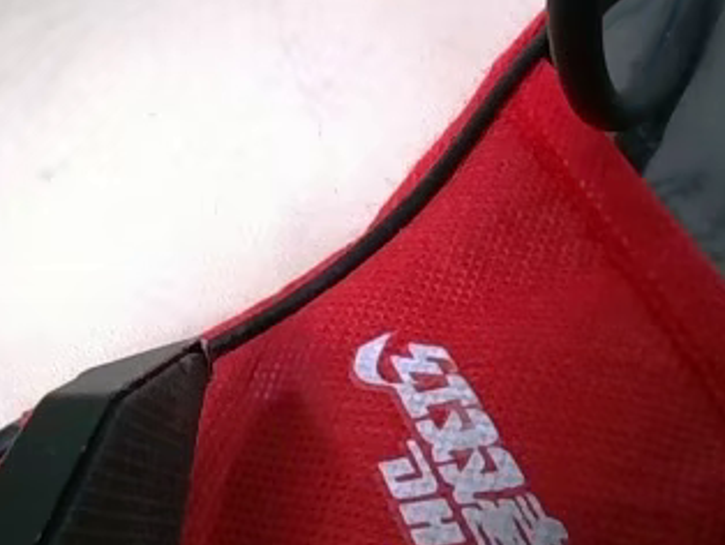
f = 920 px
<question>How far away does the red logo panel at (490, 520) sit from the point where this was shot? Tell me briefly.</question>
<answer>9.5 cm from the camera.</answer>
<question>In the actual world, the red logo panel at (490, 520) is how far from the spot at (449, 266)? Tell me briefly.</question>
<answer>About 3.2 cm apart.</answer>
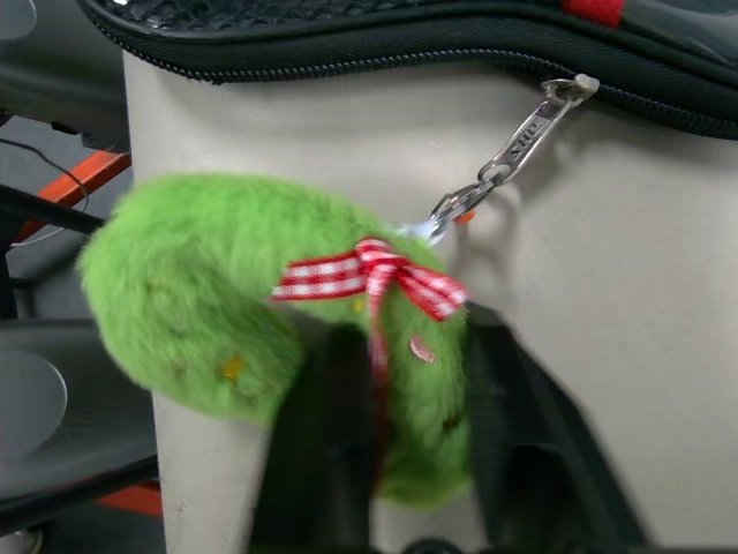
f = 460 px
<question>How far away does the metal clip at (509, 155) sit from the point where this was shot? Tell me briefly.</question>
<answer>11.2 cm from the camera.</answer>
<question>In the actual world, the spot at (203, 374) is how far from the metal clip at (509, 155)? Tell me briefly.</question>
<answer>About 8.6 cm apart.</answer>
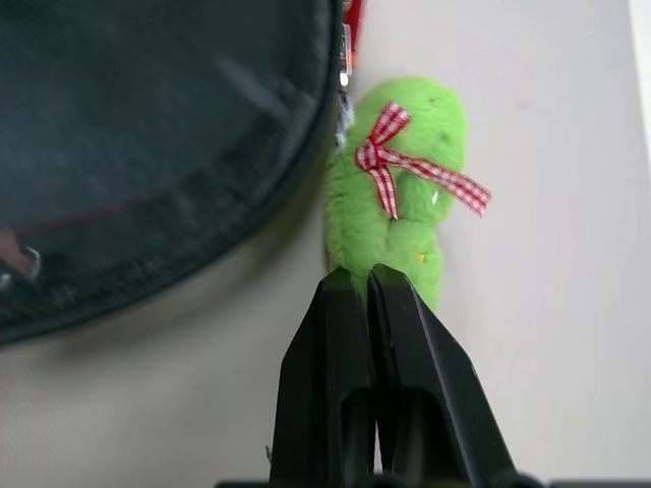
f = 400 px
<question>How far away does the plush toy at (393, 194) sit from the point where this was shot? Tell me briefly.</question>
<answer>10.7 cm from the camera.</answer>
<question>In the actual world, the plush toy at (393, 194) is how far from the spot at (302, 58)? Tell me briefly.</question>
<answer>About 4.8 cm apart.</answer>
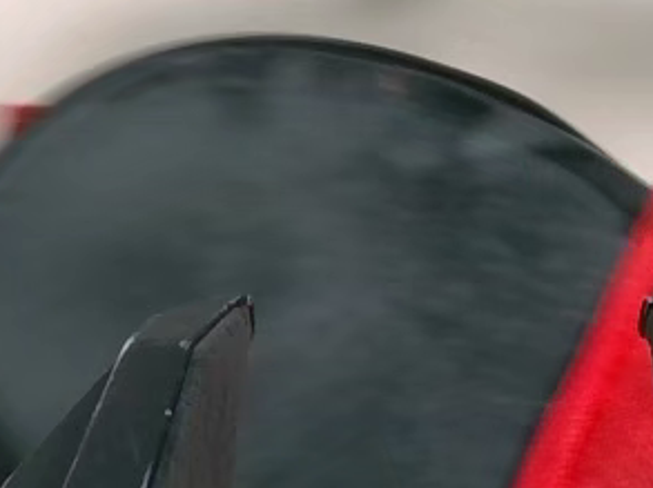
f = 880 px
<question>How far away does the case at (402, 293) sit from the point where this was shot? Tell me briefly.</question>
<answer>21.1 cm from the camera.</answer>
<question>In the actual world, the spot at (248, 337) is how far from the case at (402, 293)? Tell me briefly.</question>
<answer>About 11.3 cm apart.</answer>
